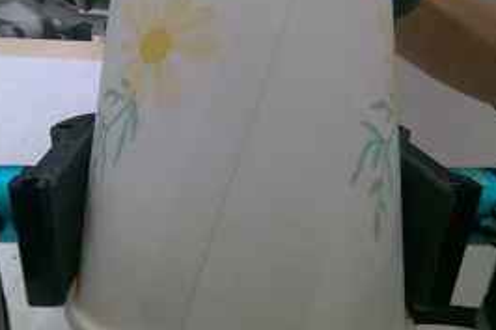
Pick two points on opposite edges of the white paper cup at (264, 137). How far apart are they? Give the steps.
Real size ≈ 5.7 cm
Endpoints: (94, 137), (398, 137)
Apparent size = 398 - 94 = 304 px
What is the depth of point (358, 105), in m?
0.068
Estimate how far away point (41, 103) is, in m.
0.412
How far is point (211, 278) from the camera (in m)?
0.064
